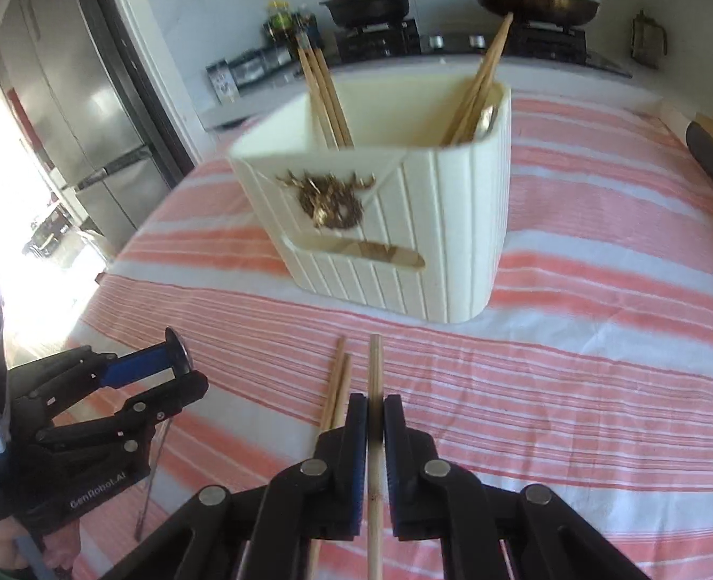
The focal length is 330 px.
- Can you measure the spot at pixel column 596, row 314 to the spot at pixel column 554, row 240 in inches?
- approximately 2.9 inches
- farther from camera: the spot at pixel column 554, row 240 than the spot at pixel column 424, row 406?
- yes
- Need the farther of the spot at pixel column 314, row 323 and the spot at pixel column 566, row 322 from the camera.
- the spot at pixel column 314, row 323
- Nearer to camera: the spot at pixel column 240, row 279, or the spot at pixel column 596, row 314?
- the spot at pixel column 596, row 314
